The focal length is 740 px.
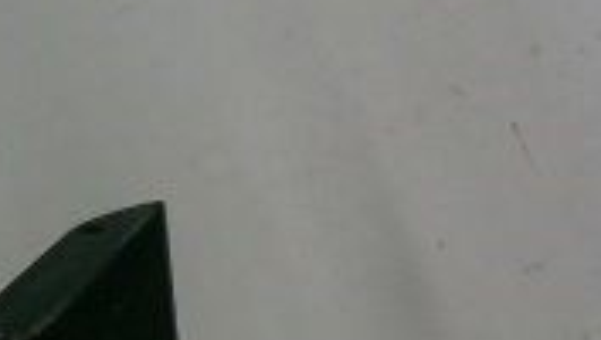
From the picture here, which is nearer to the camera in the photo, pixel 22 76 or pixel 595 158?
pixel 595 158

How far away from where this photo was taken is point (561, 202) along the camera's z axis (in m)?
0.223

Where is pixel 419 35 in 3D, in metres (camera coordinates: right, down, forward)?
(0.039, -0.043, 0.240)

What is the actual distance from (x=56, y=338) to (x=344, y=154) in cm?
16.7

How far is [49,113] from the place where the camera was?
0.811 ft

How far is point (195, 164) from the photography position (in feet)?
0.781

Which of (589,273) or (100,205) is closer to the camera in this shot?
(589,273)

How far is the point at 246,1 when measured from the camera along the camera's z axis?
249mm

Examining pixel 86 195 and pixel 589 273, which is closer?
pixel 589 273

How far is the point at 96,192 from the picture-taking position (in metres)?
0.240

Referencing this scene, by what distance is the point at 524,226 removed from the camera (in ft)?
0.730

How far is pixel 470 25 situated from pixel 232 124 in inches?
3.28

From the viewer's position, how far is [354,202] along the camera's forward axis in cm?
23.0

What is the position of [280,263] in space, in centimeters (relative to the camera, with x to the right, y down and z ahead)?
(-0.6, 2.9, 22.8)

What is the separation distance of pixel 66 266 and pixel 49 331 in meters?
0.014

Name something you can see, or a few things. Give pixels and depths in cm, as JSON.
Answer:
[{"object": "white table", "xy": [426, 52], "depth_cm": 23.8}]

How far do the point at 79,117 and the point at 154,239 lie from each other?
0.526ft

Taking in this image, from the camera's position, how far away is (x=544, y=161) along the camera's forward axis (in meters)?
0.226
